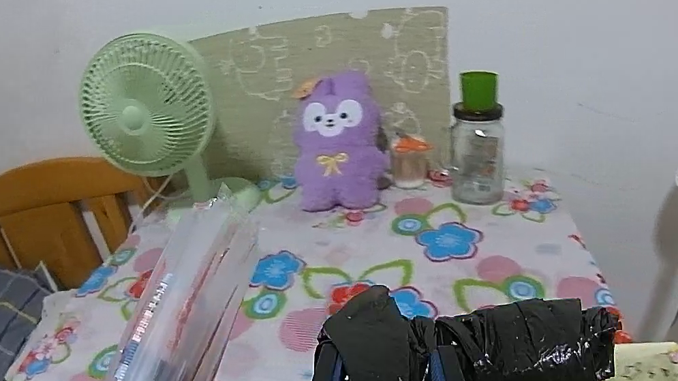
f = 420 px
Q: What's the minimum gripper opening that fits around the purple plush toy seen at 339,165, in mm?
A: About 123mm.
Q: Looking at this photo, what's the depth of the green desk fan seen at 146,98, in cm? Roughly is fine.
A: 45cm from the camera.
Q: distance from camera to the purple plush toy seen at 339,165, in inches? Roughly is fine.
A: It's 23in away.
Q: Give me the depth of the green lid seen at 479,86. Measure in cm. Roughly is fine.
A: The green lid seen at 479,86 sits about 52cm away.
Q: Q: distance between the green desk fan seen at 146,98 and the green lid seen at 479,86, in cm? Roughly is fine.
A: roughly 44cm
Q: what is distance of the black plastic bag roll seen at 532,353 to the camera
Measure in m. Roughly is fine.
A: 0.12m, roughly.
